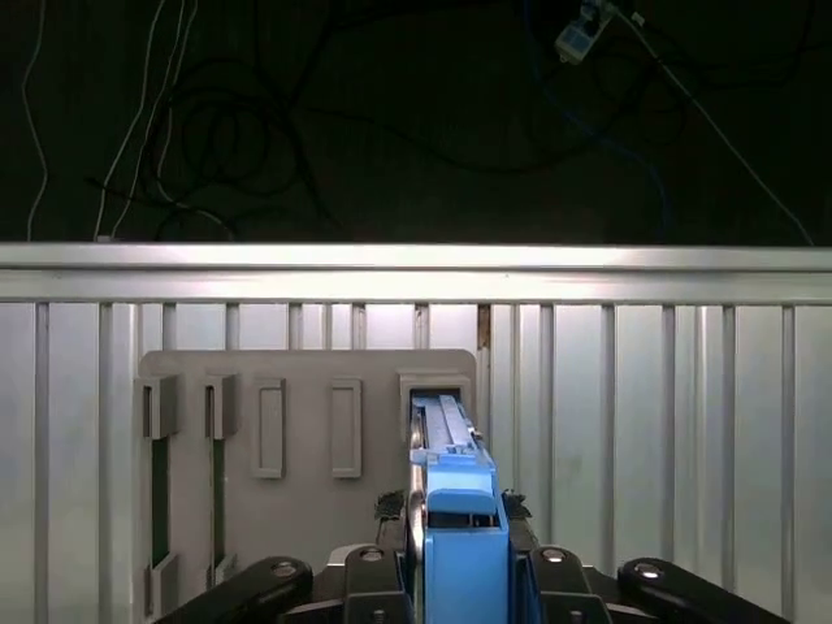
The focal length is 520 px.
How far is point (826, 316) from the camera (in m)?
0.334
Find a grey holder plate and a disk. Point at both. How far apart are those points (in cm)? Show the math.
Grey holder plate: at (306, 378), depth ~ 31.5 cm
Disk: at (463, 544), depth ~ 12.6 cm
Offset in the image plane ~ 8.1 cm
Depth offset = 31.5 - 12.6 = 18.9 cm
Distance = sqrt(offset in the image plane**2 + depth offset**2) = sqrt(8.1**2 + 18.9**2) = 20.6 cm
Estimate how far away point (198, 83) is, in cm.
116.0
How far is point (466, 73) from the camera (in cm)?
115.6
